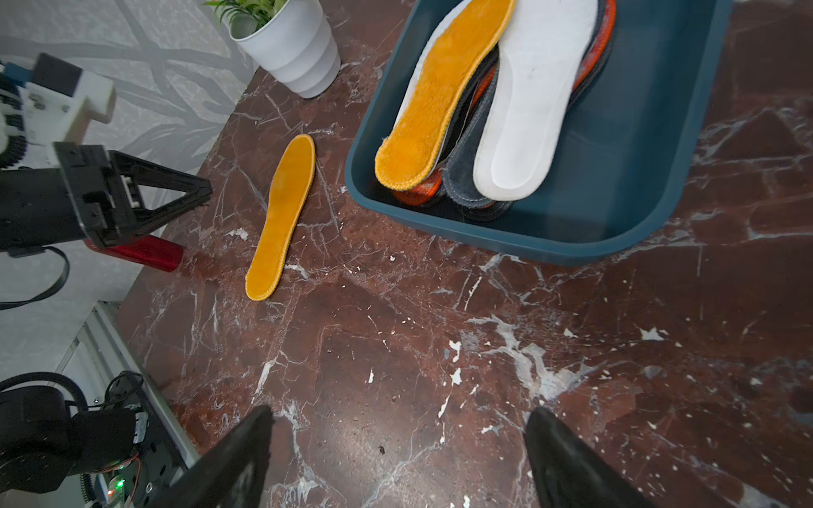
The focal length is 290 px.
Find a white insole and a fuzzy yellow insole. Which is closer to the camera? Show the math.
White insole: at (546, 37), depth: about 25.3 cm
Fuzzy yellow insole: at (292, 180), depth: about 41.4 cm
Depths: 25.3 < 41.4
Closer: white insole
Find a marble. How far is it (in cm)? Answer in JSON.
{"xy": [413, 337], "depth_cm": 27.1}
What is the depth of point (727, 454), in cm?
16.9
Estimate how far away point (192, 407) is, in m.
0.364
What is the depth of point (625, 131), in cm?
24.2
